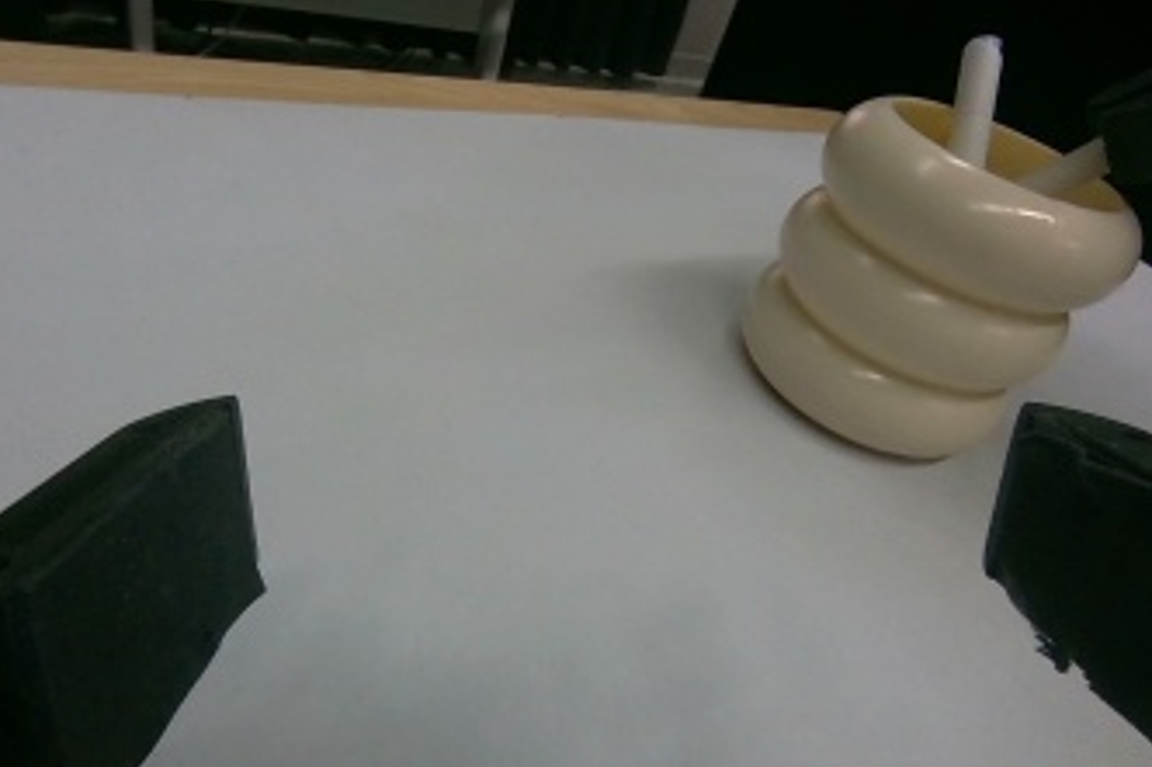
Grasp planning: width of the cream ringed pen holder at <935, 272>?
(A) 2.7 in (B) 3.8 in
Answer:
(B)
